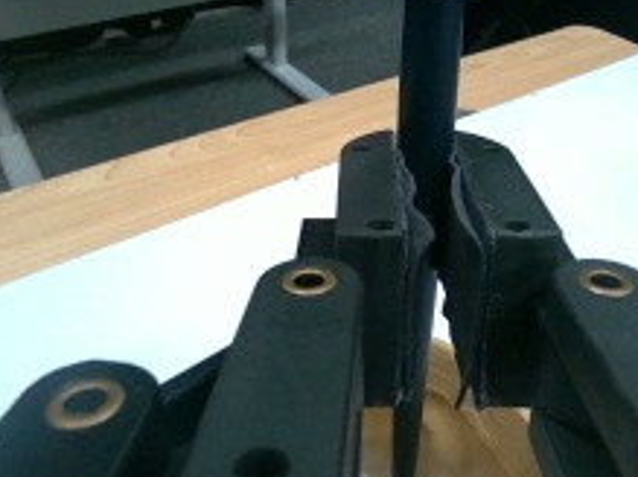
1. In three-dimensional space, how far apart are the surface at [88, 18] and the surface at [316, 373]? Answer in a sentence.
I'd say 174.0 cm.
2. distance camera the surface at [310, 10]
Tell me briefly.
231.3 cm from the camera.
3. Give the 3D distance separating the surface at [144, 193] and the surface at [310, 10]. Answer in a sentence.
It comes to 210.9 cm.
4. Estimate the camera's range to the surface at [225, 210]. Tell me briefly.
33.1 cm from the camera.
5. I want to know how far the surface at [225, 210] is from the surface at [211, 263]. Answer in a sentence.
It's about 4.0 cm.
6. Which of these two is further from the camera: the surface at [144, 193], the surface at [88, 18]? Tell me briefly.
Farther: the surface at [88, 18]
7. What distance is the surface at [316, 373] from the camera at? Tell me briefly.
Estimated at 6.2 cm.
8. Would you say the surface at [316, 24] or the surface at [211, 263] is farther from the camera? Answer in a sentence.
The farther one is the surface at [316, 24].
